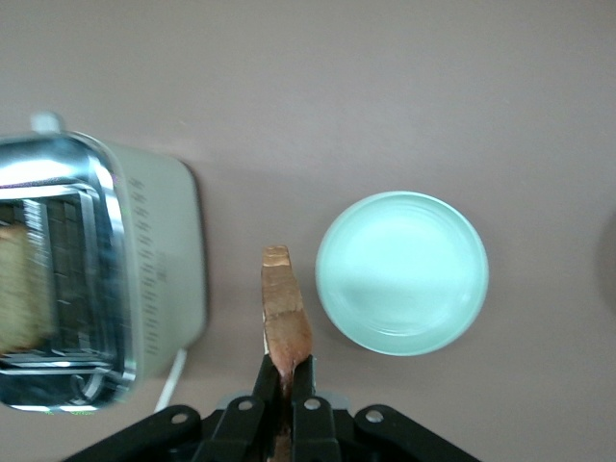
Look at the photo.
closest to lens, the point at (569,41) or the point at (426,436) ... The point at (426,436).
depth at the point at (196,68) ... 474 millimeters.
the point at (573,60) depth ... 424 millimeters.
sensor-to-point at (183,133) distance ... 483 millimeters.
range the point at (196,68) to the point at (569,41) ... 444 millimeters.
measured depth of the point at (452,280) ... 455 millimeters.
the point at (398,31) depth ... 443 millimeters.
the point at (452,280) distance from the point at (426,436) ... 382 millimeters.
